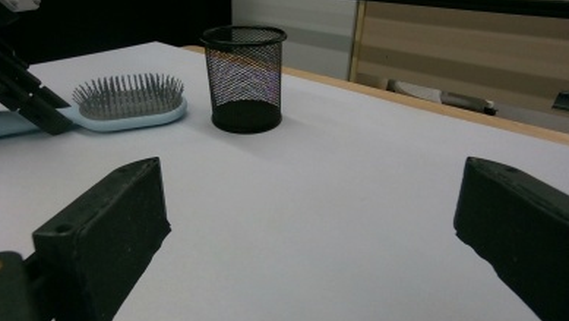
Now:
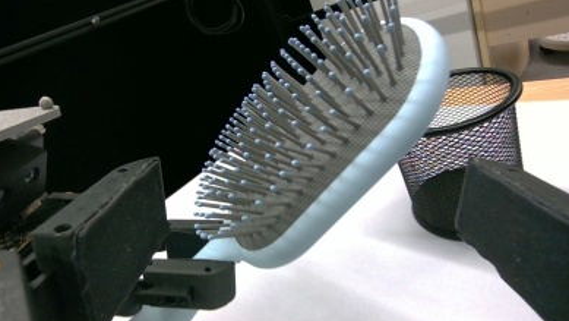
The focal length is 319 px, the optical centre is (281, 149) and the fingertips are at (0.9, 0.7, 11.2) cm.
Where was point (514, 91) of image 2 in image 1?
[281, 37]
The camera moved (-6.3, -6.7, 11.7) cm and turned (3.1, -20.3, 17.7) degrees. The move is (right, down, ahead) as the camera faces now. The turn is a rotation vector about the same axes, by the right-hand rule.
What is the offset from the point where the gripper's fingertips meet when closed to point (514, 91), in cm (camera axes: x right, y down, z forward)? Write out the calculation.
In image 1: (281, 37)
Lens distortion: small
With the camera's turn undone = (281, 37) rotated by (-3.1, 20.3, -17.7) degrees = (362, 39)
Disparity in x = 362 - 514 = -152 px
Pixels from centre = 362 - 281 = 81 px
Depth = (focal length * move right - pixels from centre * move ahead) / disparity = (319 * (-6.3) - 81 * 11.7) / (-152) = (-2009.7 - 947.7) / (-152) = -2957.4 / (-152) = 19.5 cm
Right of the camera ≈ 14.4 cm
Down from the camera ≈ -3.6 cm
From the fingertips = (right, down, depth) - fingertips = (14.4, -3.6, 19.5) - (0.9, 0.7, 11.2) = (13.5, -4.3, 8.3) cm
Would closing now pinch that exact spot? no
